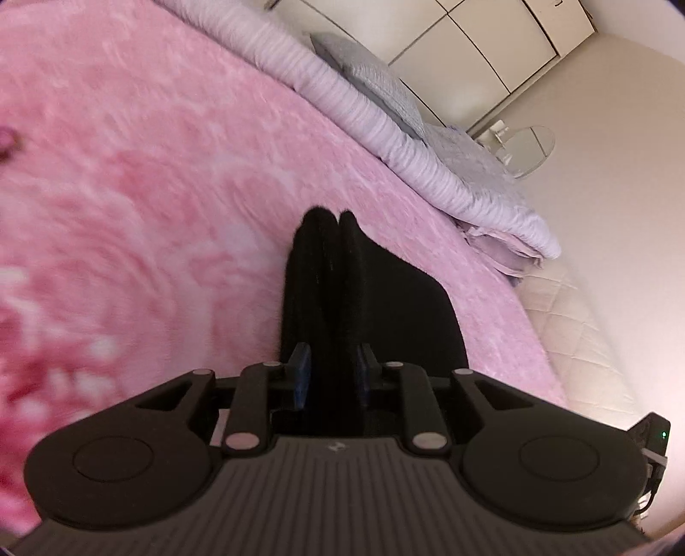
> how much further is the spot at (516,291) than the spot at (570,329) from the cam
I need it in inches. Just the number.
10.2
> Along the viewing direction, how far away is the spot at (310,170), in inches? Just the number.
19.4
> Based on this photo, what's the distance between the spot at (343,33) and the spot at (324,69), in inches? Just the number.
57.6
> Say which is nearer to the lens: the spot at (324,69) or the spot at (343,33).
spot at (324,69)
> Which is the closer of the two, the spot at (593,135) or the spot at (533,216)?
spot at (533,216)
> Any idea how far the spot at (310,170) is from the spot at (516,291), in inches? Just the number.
45.6
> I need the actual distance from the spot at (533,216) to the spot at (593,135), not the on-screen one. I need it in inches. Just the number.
45.1
